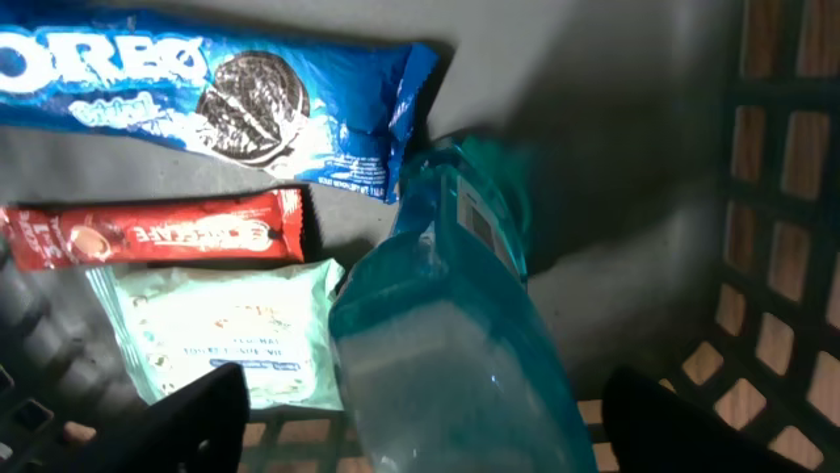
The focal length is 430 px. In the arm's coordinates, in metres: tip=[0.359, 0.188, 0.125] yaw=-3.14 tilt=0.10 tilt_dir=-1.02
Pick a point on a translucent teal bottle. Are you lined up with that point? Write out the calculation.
Translucent teal bottle: pixel (460, 401)
Going straight down, the gripper lands at: (433, 229)
Offset right in the picture ≈ 0.007 m
Offset up in the picture ≈ 0.021 m (as if seen from straight overhead; perspective puts the point's pixel below the landing spot)
Picture right, in the arm's axes = (cos(yaw), sin(yaw)) = (cos(-3.14), sin(-3.14)) = (-1.000, -0.002)
Picture up, in the arm's axes = (-sin(yaw), cos(yaw)) = (0.002, -1.000)
Move = offset right · picture right + offset up · picture up = 0.007 · (-1.000, -0.002) + 0.021 · (0.002, -1.000) = (-0.007, -0.021) m
Target = tip + move = (0.359, 0.188) + (-0.007, -0.021) = (0.352, 0.167) m
Length of the move = √((-0.007)² + (-0.021)²) = 0.022 m
Lined up (within 0.02 m)? 0.022 ≥ 0.02, so no
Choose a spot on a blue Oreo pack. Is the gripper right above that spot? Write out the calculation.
Blue Oreo pack: pixel (293, 107)
Going straight down, the gripper lands at: (433, 229)
Offset right in the picture ≈ -0.053 m
Offset up in the picture ≈ 0.054 m
Picture right, in the arm's axes = (cos(yaw), sin(yaw)) = (cos(-3.14), sin(-3.14)) = (-1.000, -0.002)
Picture up, in the arm's axes = (-sin(yaw), cos(yaw)) = (0.002, -1.000)
Move = offset right · picture right + offset up · picture up = -0.053 · (-1.000, -0.002) + 0.054 · (0.002, -1.000) = (0.053, -0.054) m
Target = tip + move = (0.359, 0.188) + (0.053, -0.054) = (0.412, 0.134) m
Length of the move = √(0.053² + (-0.054)²) = 0.076 m
Lined up (within 0.02 m)? 0.076 ≥ 0.02, so no
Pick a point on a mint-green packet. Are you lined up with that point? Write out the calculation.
Mint-green packet: pixel (200, 319)
Going straight down, the gripper lands at: (433, 229)
Offset right in the picture ≈ -0.107 m
Offset up in the picture ≈ -0.042 m
Picture right, in the arm's axes = (cos(yaw), sin(yaw)) = (cos(-3.14), sin(-3.14)) = (-1.000, -0.002)
Picture up, in the arm's axes = (-sin(yaw), cos(yaw)) = (0.002, -1.000)
Move = offset right · picture right + offset up · picture up = -0.107 · (-1.000, -0.002) + (-0.042) · (0.002, -1.000) = (0.107, 0.042) m
Target = tip + move = (0.359, 0.188) + (0.107, 0.042) = (0.466, 0.230) m
Length of the move = √(0.107² + 0.042²) = 0.115 m
Lined up (within 0.02 m)? 0.115 ≥ 0.02, so no
